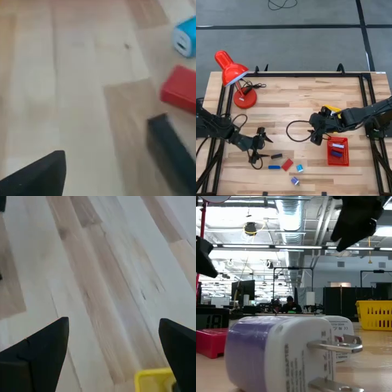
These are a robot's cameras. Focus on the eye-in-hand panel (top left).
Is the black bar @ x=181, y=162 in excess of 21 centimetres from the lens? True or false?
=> false
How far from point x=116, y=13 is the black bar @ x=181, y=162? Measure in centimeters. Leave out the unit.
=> 21.7
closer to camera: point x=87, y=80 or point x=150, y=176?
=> point x=150, y=176
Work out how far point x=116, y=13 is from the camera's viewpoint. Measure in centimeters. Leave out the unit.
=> 31.5
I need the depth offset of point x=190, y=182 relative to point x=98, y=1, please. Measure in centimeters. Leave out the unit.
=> -19.0
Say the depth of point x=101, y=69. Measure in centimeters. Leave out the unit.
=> 25.8
